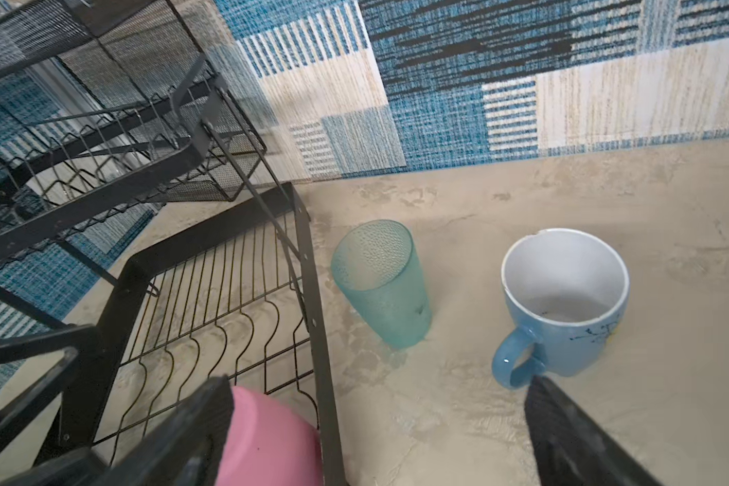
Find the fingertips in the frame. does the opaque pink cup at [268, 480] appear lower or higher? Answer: Lower.
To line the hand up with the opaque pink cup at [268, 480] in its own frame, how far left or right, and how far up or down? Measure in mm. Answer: 73 millimeters left and 166 millimeters down.
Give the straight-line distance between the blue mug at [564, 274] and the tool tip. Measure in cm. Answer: 26.7 centimeters.
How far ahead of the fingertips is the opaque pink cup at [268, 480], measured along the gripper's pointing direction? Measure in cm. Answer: 6.6 centimeters.
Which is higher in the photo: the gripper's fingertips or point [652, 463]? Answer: The gripper's fingertips.
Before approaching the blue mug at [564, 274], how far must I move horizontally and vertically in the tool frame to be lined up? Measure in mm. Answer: 162 millimeters right and 101 millimeters down.
